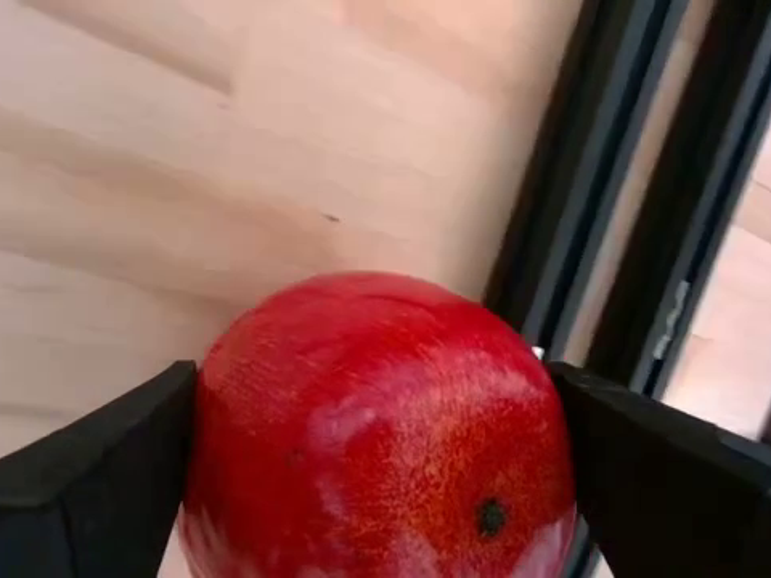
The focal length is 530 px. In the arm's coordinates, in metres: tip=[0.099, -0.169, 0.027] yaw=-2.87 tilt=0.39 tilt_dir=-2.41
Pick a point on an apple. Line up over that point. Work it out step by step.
Apple: at (371, 426)
Going straight down, the gripper lands at: (378, 382)
Error right in the image: about -0.015 m
Error up in the image: about 0.005 m (as if seen from straight overhead; perspective puts the point's pixel below the landing spot)
Image right, in the arm's axes = (cos(yaw), sin(yaw)) = (cos(-2.87), sin(-2.87)) = (-0.963, -0.268)
Image up, in the arm's axes = (-sin(yaw), cos(yaw)) = (0.268, -0.963)
Move = error right * image right + error up * image up = -0.015 * (-0.963, -0.268) + 0.005 * (0.268, -0.963) = (0.016, -0.001) m
New position = tip + move = (0.099, -0.169) + (0.016, -0.001) = (0.115, -0.170) m
Distance to move = sqrt(0.016^2 + (-0.001)^2) = 0.016 m
Lined up before the move (within 0.02 m)? 0.016 < 0.02, so yes
